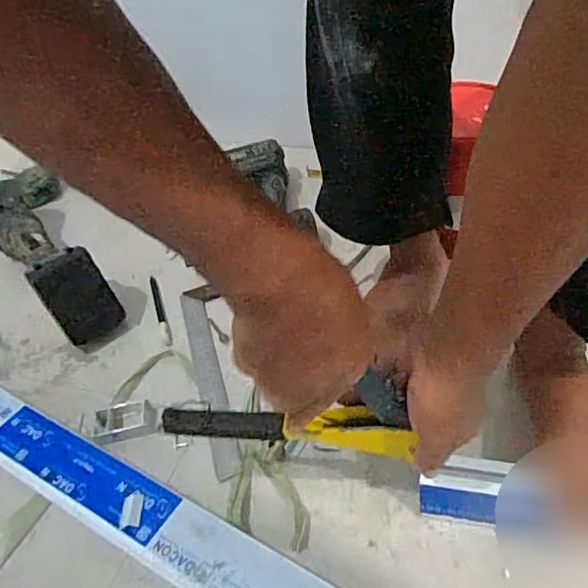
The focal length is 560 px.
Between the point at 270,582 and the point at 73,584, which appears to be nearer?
the point at 270,582

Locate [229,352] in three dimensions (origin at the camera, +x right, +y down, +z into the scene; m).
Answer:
(-0.075, 0.072, 0.732)

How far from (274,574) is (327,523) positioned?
3.10 inches

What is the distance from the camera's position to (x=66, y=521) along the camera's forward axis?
23.82 inches

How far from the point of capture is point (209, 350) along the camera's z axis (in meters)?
0.733

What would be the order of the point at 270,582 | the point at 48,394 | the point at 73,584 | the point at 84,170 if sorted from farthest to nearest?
1. the point at 48,394
2. the point at 73,584
3. the point at 270,582
4. the point at 84,170

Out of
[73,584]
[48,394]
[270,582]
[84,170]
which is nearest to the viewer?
[84,170]

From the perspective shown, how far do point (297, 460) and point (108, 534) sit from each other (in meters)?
0.188

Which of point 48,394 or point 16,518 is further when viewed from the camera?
point 48,394

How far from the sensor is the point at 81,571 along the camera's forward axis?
57.0cm

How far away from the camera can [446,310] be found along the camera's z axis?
375 mm

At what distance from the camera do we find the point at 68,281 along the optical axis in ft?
2.467

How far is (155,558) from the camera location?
52.4 cm

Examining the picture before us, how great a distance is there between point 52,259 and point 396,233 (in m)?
0.441

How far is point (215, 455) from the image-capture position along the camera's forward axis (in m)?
0.634

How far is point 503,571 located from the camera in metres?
0.485

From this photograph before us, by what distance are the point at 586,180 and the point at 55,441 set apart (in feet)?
1.938

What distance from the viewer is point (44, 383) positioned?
0.745 m

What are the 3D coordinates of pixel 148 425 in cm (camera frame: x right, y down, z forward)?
(-15.8, 14.7, 66.7)

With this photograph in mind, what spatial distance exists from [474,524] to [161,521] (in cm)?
29.3

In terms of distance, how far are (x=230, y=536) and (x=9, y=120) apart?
1.297ft

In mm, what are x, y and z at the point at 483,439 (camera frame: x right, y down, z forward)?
(176, 131, 493)
